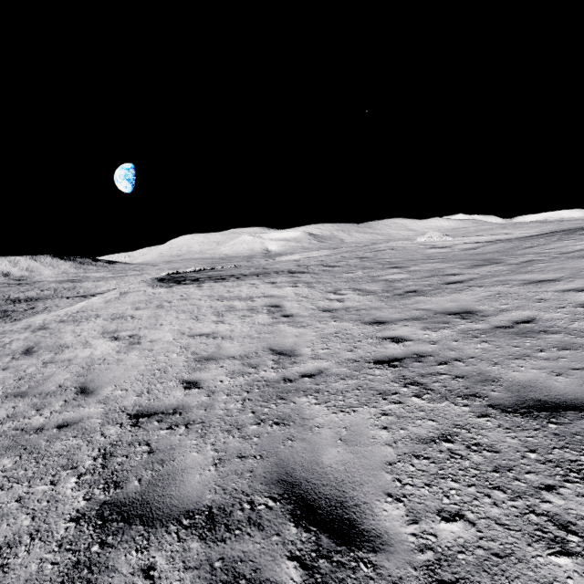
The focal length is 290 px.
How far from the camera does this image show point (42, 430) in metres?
4.76

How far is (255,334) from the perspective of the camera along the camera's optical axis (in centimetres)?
795

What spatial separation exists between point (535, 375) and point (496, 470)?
1878mm

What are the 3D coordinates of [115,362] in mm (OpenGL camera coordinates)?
(-4535, -1816, -7500)

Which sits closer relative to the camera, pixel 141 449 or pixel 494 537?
pixel 494 537

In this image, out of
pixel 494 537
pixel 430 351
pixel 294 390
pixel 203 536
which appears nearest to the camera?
pixel 494 537

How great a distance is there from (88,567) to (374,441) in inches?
103

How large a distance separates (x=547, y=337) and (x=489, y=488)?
142 inches

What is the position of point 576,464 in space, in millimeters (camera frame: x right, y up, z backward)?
(2207, -1343, -2268)

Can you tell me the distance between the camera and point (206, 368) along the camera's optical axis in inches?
246

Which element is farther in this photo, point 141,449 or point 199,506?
point 141,449

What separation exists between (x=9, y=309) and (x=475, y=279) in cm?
7185

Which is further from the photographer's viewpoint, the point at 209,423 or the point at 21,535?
the point at 209,423

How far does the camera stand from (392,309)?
8.00m

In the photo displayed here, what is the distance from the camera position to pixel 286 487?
106 inches

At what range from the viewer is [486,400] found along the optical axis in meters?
3.33

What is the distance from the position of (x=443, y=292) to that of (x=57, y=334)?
1419cm

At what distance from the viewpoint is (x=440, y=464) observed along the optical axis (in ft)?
8.47

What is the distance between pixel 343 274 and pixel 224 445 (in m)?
11.6

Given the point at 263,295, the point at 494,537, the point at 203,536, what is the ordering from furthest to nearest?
the point at 263,295, the point at 203,536, the point at 494,537

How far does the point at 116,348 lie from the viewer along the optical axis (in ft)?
28.6

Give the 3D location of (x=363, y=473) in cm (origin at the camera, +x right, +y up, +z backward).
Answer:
(66, -167, -269)

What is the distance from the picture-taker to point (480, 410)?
318 cm
